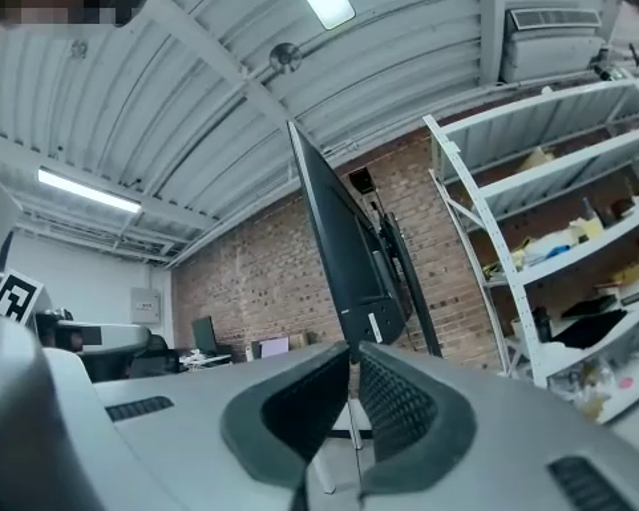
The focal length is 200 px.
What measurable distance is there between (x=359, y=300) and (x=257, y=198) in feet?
7.265

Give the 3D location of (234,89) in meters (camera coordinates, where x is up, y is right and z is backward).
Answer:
(1.149, -0.639, -1.130)

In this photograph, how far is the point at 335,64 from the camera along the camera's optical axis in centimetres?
122.5

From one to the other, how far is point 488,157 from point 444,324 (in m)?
1.287

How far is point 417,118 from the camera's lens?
4.778ft

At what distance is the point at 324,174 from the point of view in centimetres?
57.8

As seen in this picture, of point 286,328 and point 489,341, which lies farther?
point 286,328

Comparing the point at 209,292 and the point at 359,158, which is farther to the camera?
the point at 209,292

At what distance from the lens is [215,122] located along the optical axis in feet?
5.180

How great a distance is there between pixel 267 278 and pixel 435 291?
1645 mm

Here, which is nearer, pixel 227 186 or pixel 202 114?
pixel 202 114

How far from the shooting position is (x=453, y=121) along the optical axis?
4.483ft

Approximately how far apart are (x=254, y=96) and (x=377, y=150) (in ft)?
3.895

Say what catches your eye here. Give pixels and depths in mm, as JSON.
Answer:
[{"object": "screen", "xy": [346, 251], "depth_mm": 475}]

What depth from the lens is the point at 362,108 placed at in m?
1.660

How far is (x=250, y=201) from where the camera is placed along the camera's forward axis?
238.8 centimetres

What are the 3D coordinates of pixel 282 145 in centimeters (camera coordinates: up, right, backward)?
(117.8, -42.6, -199.5)

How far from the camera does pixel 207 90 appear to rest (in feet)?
4.132
